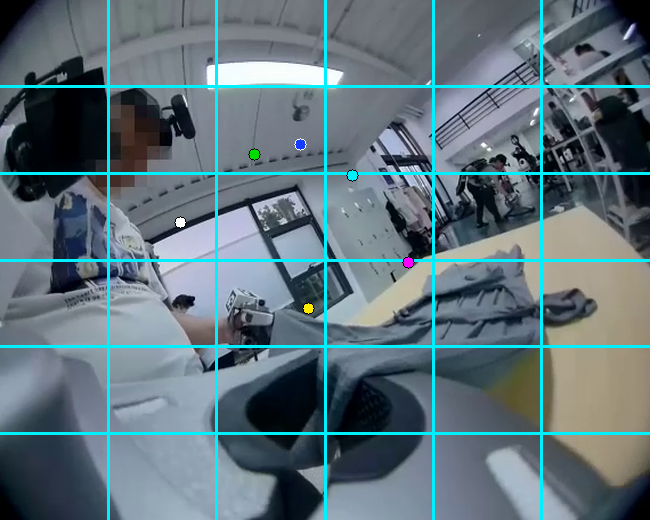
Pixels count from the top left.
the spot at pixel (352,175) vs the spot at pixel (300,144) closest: the spot at pixel (300,144)
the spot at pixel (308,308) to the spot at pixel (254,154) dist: 2.48 meters
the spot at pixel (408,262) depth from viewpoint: 2.76 meters
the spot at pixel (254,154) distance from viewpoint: 2.20 meters
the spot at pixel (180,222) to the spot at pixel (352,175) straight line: 3.26 meters
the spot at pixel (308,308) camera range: 2.68 meters
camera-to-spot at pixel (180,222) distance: 2.17 meters
